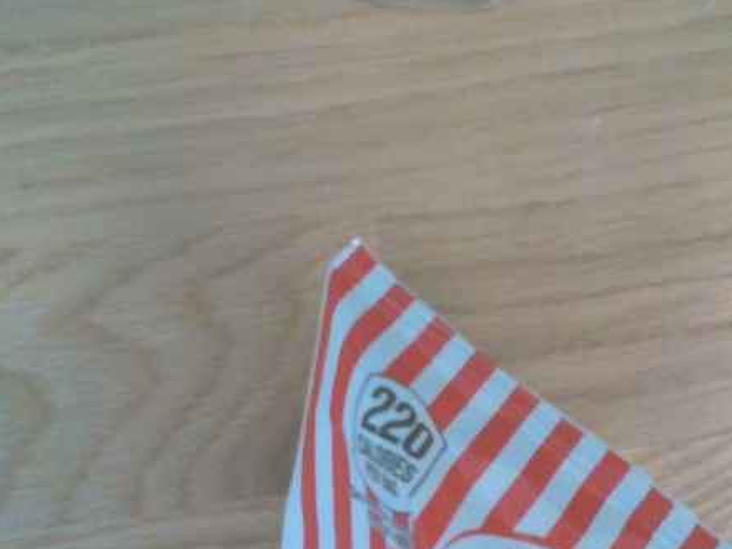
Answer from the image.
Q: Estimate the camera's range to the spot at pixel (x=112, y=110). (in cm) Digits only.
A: 19.0
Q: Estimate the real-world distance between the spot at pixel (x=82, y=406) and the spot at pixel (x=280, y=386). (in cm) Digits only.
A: 3.6
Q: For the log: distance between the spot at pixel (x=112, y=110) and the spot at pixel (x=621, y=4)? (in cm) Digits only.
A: 10.2
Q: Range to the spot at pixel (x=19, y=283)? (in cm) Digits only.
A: 18.6
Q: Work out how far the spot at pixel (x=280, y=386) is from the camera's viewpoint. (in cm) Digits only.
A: 19.1
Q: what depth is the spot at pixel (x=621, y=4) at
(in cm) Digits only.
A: 20.3
